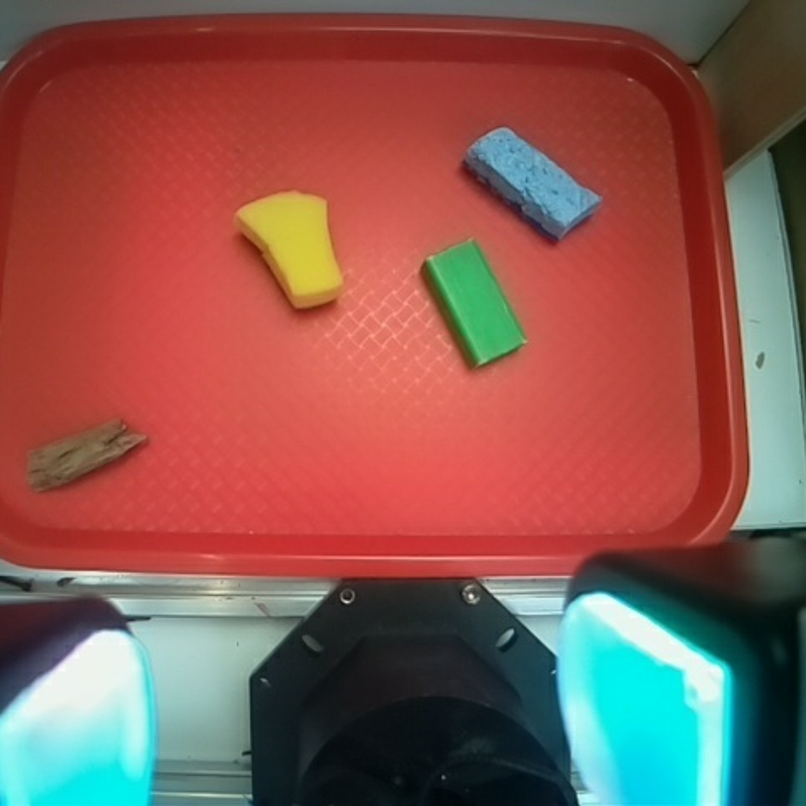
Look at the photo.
If each object's y is its pixel distance from the top edge of the image, which is farther from zero, the wood chip near (84, 455) or the green block near (471, 303)?
the wood chip
Suppose the image is rotated 180 degrees. Which of the wood chip near (84, 455) or the green block near (471, 303) would end up nearer the top edge?
the wood chip
Someone directly behind the camera, looking where it looks, wants to face the wood chip near (84, 455). Should they turn right or left?
left
If a person has spotted the blue sponge near (529, 180), is looking rightward in the picture the right advice for finding the wood chip near (84, 455)?
no
If someone behind the camera can't find the yellow sponge near (294, 245), should I say check to the left or right of the green block near (471, 303)?
left
